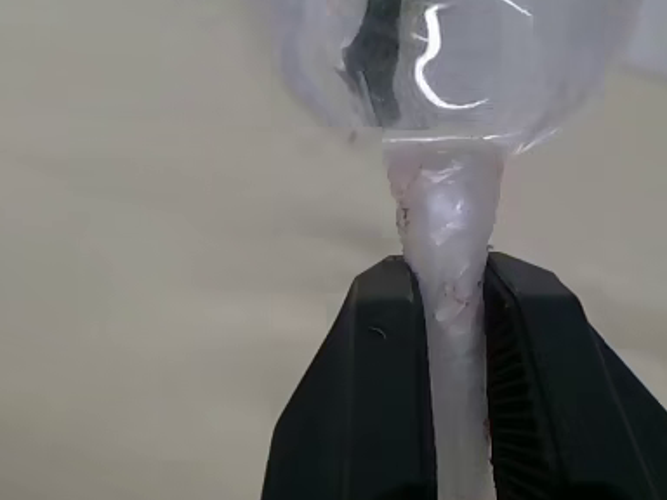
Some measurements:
### Which of these two is further from the camera: the point at [483, 342], the point at [549, 497]?
The point at [483, 342].

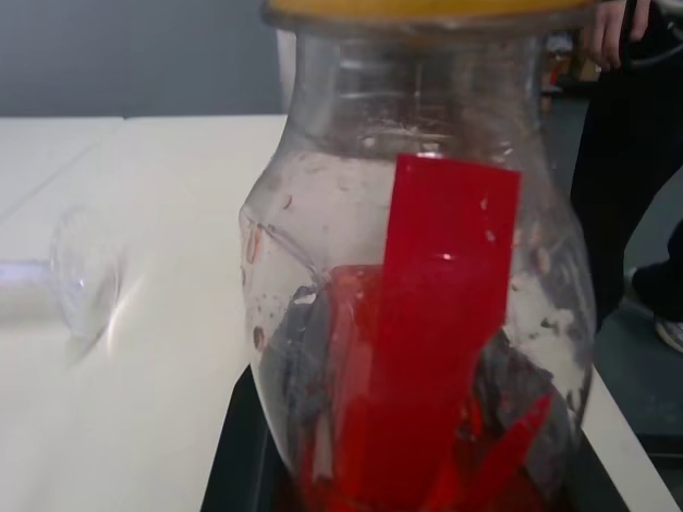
### Which of these two is further from the camera: the point at [114, 327], the point at [52, 393]?
The point at [114, 327].

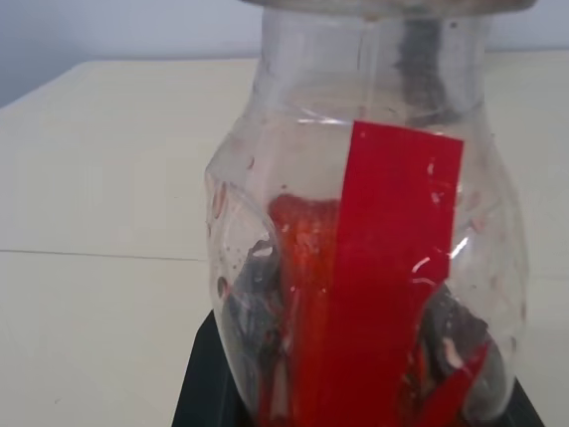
### Which of these two is further from the camera: the point at [25, 263], the point at [235, 380]?
The point at [25, 263].

